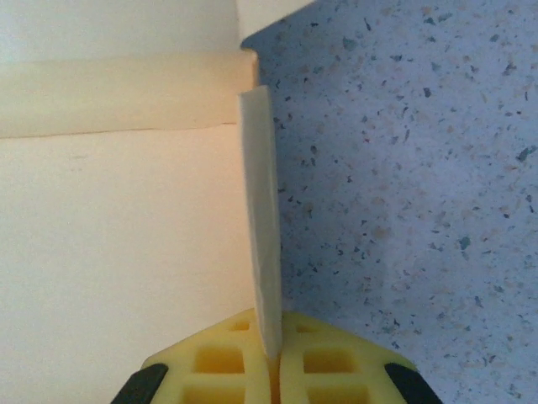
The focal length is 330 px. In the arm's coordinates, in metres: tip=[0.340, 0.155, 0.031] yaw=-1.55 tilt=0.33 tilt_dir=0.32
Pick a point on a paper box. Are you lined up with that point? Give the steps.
Paper box: pixel (139, 215)
Going straight down, the gripper lands at: (281, 296)
Error right in the picture: about -0.049 m
Error up in the picture: about 0.028 m
Picture right, in the arm's axes = (cos(yaw), sin(yaw)) = (cos(-1.55), sin(-1.55)) = (0.021, -1.000)
Picture up, in the arm's axes = (-sin(yaw), cos(yaw)) = (1.000, 0.021)
Move = error right * picture right + error up * picture up = -0.049 * (0.021, -1.000) + 0.028 * (1.000, 0.021) = (0.027, 0.050) m
Goal = tip + move = (0.340, 0.155) + (0.027, 0.050) = (0.367, 0.205) m
Distance to move = sqrt(0.027^2 + 0.050^2) = 0.057 m
Lined up (within 0.02 m)? 0.057 >= 0.02, so no
